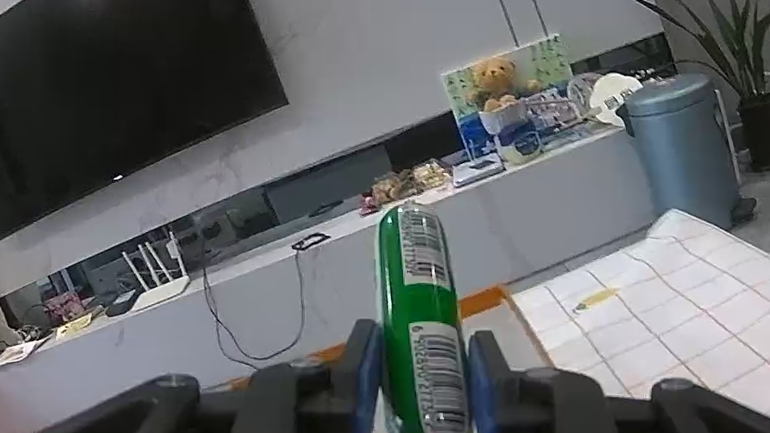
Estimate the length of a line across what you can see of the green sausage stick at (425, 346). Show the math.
Physical size: about 1.7 cm
Edge pixels: (385, 350), (463, 343)
Apparent size = sqrt((463 - 385)^2 + (350 - 343)^2) = 78 px
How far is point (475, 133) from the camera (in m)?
1.83
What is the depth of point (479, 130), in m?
1.83
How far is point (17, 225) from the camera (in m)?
1.76
